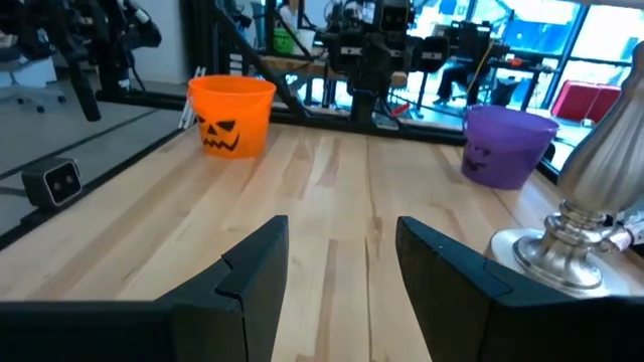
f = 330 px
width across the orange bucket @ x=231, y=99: 11.8 centimeters
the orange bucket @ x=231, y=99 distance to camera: 50.8 centimeters
